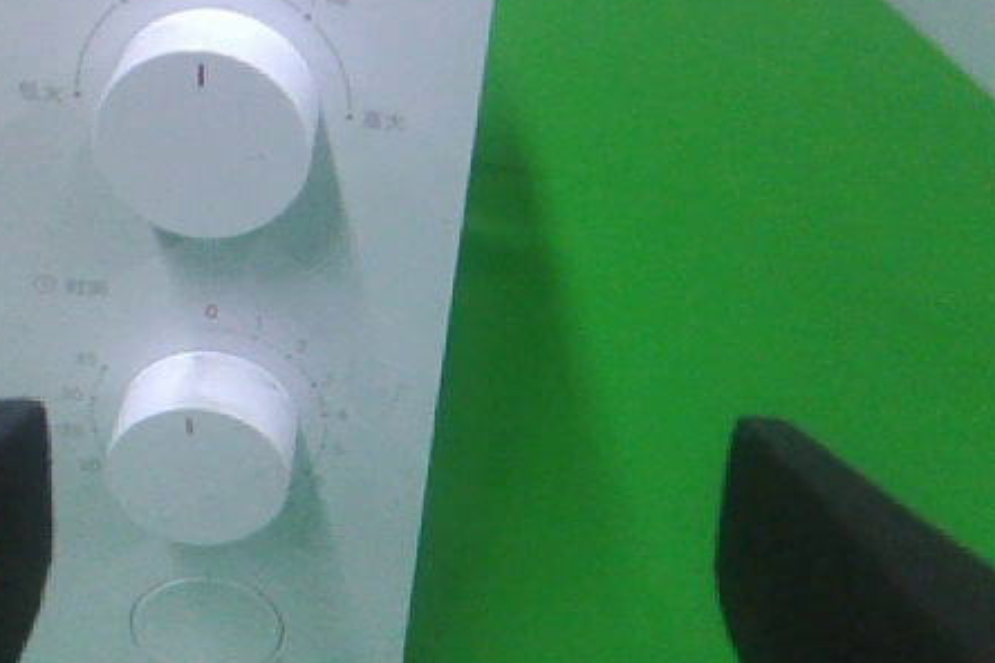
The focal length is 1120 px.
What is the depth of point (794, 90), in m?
0.68
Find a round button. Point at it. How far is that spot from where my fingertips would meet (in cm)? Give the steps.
Where the fingertips would meet: at (400, 483), depth ≈ 12.0 cm
Round button: at (205, 628), depth ≈ 25.5 cm
Forward = object depth - fingertip depth = 25.5 - 12.0 = 13.5 cm
Right of the fingertips ≈ -4.4 cm
Down from the fingertips ≈ 6.8 cm
Distance = √(forward² + right² + down²) = √(13.5² + (-4.4)² + 6.8²) = 15.7 cm
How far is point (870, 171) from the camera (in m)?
0.60
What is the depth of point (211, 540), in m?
0.22
